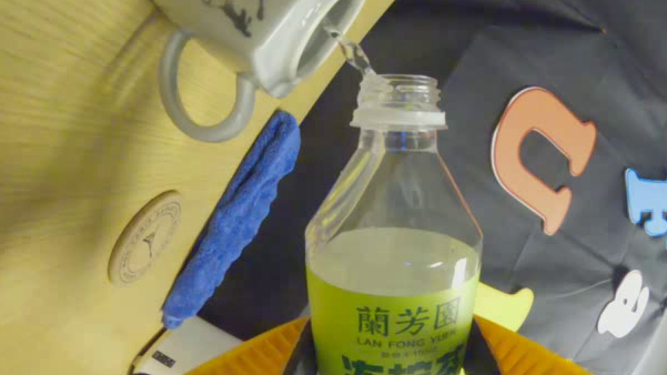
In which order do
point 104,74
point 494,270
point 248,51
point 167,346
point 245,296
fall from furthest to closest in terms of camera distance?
point 494,270
point 245,296
point 167,346
point 104,74
point 248,51

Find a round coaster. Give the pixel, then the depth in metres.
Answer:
(145, 239), 0.252 metres

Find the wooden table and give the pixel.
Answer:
(18, 89)

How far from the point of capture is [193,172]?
0.298 m

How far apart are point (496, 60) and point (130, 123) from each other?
0.799 m

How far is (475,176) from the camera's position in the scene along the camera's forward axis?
2.334 feet

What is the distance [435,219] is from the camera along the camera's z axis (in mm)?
107

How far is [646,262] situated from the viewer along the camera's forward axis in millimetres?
823

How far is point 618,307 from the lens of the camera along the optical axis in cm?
78.4

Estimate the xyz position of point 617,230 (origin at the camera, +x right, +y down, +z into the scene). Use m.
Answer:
(0.813, 0.162, 0.799)

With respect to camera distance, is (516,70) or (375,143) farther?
(516,70)

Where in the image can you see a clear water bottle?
(395, 277)

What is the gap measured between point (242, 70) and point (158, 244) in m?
0.240

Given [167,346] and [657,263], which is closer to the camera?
[167,346]

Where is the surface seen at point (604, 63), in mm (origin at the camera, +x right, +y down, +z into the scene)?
(773, -406, 764)

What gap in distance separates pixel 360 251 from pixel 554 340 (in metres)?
0.941

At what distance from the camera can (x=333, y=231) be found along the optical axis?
4.45 inches

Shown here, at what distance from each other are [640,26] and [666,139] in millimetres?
518

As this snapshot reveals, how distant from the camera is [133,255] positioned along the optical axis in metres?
0.239

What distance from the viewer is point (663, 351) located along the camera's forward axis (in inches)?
33.40
